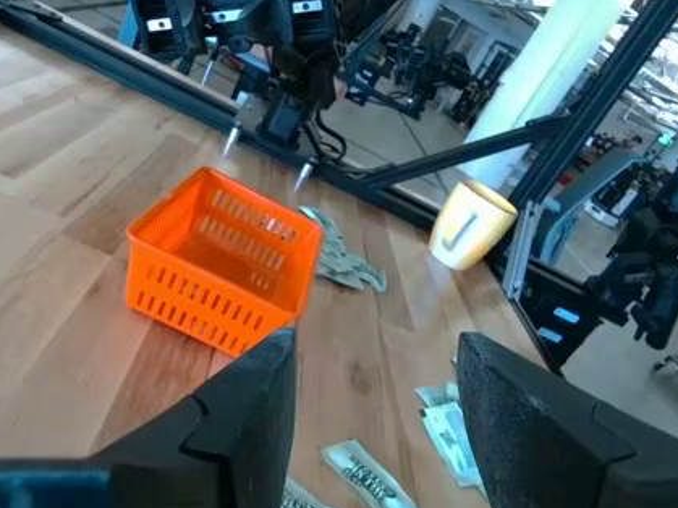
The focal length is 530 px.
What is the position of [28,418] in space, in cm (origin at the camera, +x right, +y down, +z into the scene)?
(-14.4, 7.6, 23.8)

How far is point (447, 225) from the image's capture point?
2.233 ft

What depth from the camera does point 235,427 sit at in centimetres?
6.5

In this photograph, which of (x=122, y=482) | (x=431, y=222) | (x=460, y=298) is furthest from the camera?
(x=431, y=222)

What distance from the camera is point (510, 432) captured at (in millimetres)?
81

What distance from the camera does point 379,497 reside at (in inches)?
11.66

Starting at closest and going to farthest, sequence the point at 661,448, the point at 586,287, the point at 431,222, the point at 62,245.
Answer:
the point at 661,448
the point at 62,245
the point at 431,222
the point at 586,287

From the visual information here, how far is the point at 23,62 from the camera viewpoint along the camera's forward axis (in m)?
0.577

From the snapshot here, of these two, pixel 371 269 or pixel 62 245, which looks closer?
pixel 62 245

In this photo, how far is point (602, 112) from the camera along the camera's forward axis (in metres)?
0.721

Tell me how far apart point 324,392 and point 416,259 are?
33.9 centimetres

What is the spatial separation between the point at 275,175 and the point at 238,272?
0.890ft

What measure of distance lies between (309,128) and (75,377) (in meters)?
0.523

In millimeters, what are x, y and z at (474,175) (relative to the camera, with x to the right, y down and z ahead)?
(212, -122, 821)

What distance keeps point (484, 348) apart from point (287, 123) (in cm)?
64.6

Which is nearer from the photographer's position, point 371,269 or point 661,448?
point 661,448

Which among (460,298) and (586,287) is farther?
(586,287)

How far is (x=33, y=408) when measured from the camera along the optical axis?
24.3 cm

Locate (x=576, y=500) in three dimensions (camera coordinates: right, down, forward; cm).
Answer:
(2.9, 3.0, 6.3)

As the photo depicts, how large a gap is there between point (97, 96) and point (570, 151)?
619 mm

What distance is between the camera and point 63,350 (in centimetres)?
28.1

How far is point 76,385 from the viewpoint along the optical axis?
26.5 centimetres

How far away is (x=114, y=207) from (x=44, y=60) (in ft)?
1.030
